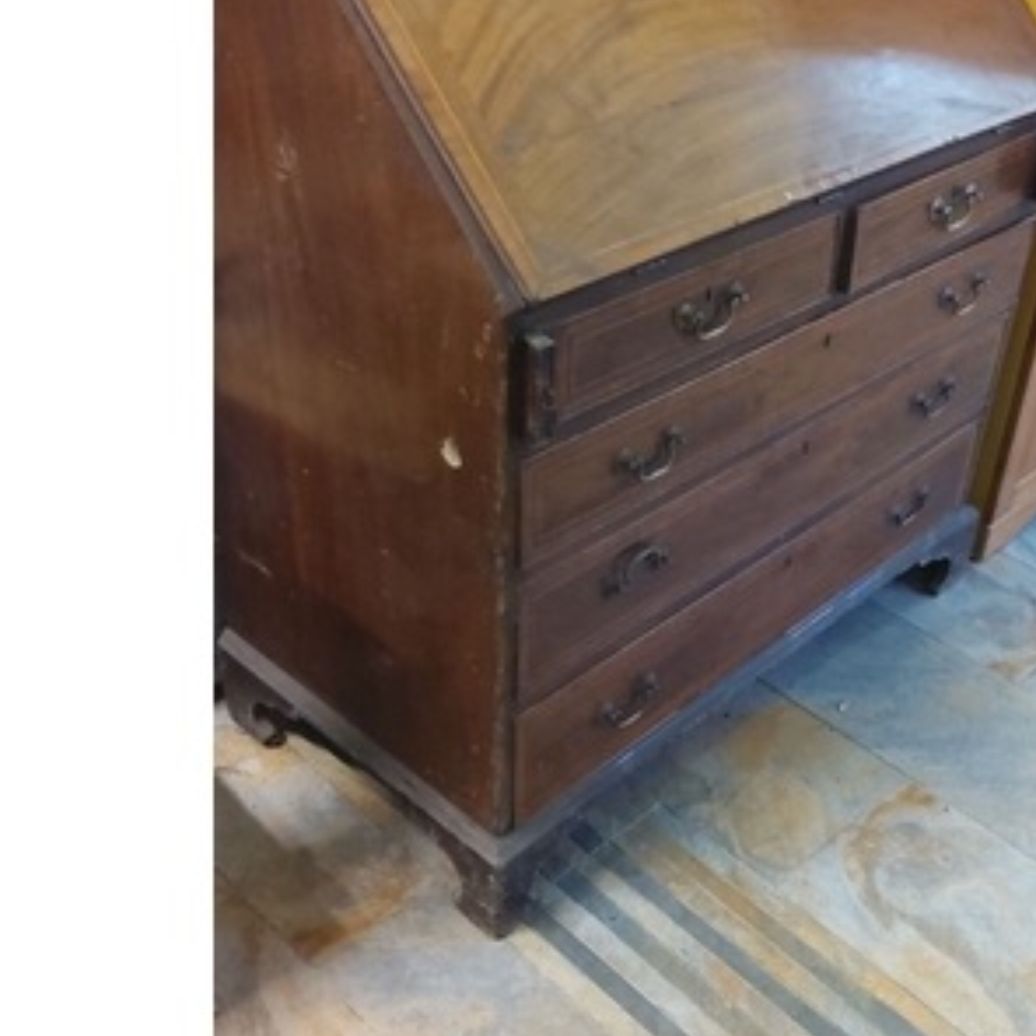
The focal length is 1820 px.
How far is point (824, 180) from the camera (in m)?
1.934
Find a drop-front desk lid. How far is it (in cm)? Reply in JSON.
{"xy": [670, 22], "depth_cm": 188.6}
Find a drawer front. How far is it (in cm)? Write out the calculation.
Pixel: (757, 397)
Endpoints: (523, 523), (1027, 253)
Span in pixels = √((1027 − 523)² + (523 − 253)²) = 572 px
True span ≈ 63.5 cm
Depth = focal length × true span / span in pixels = 1820 × 63.5 / 572 = 202.0 cm
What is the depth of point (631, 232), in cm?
175.0
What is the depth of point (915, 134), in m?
2.058
